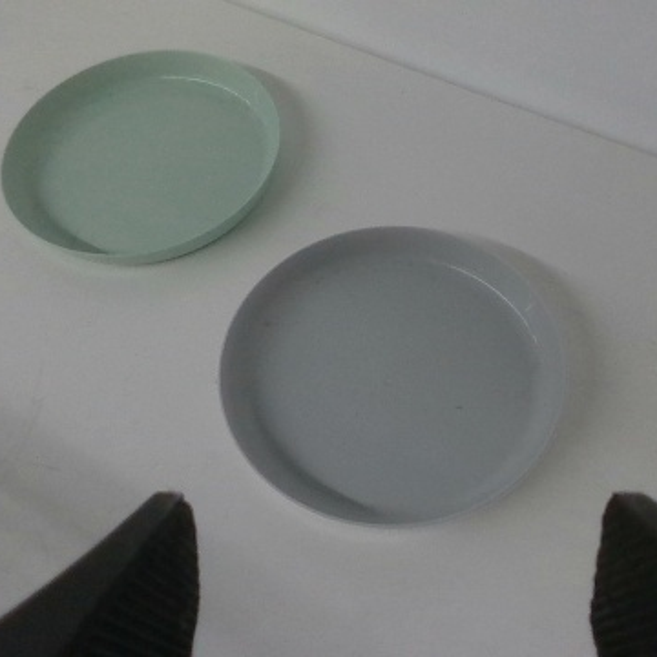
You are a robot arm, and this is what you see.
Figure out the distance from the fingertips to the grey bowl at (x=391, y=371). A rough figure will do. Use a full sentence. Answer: The grey bowl sits 333 millimeters from the gripper's fingertips.
